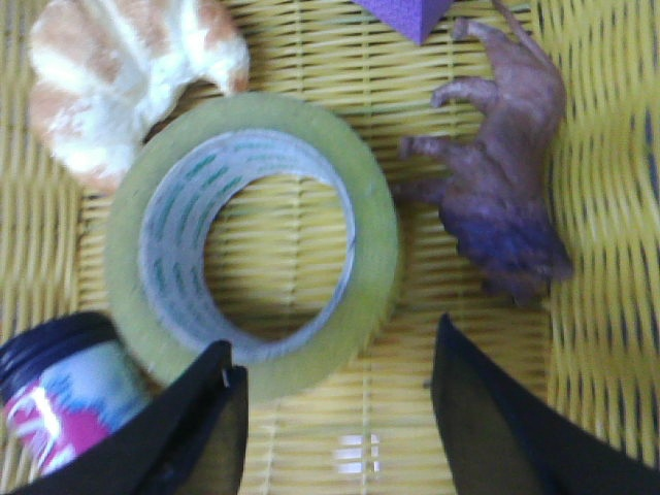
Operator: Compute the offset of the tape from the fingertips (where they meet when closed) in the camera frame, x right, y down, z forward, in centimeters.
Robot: (-3.9, -6.8, 7.7)
